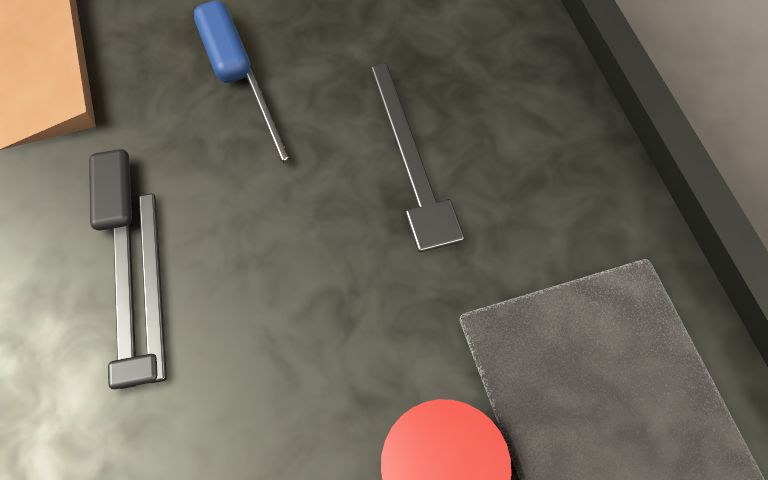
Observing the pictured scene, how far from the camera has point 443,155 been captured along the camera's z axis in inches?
31.96

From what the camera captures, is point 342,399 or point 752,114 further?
point 752,114

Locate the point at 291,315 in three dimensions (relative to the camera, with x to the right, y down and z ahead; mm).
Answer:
(-98, 80, 726)

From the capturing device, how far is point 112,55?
87.8 centimetres

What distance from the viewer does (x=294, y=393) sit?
0.690 meters

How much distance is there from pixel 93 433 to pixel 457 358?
14.54 inches

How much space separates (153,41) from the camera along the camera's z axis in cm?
88.7

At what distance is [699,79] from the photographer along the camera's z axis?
1919 millimetres

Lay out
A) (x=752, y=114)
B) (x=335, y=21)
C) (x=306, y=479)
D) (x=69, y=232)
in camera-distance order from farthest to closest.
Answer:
1. (x=752, y=114)
2. (x=335, y=21)
3. (x=69, y=232)
4. (x=306, y=479)

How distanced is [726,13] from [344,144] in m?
1.698

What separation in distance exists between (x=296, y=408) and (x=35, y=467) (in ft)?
0.836

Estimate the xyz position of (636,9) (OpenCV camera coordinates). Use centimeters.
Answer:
(74.9, -68.4, 203.1)

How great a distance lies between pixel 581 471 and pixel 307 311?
0.314 m

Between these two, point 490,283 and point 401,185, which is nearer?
point 490,283

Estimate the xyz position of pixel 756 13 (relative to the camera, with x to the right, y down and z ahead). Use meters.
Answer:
(1.101, -0.670, 2.024)

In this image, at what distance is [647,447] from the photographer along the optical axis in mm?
652

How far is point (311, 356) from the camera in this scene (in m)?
0.707

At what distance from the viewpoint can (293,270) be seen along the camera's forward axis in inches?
29.46

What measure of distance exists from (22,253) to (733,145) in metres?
1.727

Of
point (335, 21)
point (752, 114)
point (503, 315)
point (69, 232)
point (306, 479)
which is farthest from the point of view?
point (752, 114)

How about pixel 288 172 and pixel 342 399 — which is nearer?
pixel 342 399

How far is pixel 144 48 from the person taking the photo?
882 millimetres

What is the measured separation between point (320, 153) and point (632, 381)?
42.5 centimetres
